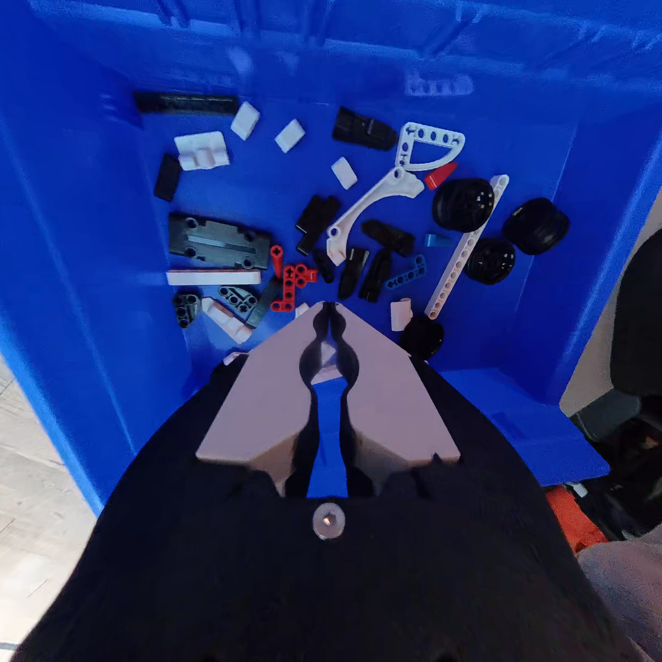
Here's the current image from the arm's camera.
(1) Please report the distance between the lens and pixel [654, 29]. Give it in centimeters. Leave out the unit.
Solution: 9.5
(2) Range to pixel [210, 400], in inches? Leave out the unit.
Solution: 3.1
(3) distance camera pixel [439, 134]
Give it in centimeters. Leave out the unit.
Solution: 16.3
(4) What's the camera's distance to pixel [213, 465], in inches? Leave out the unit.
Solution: 2.5
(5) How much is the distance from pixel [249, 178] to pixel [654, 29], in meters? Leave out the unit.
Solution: 0.170
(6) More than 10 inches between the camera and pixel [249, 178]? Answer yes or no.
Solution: No.
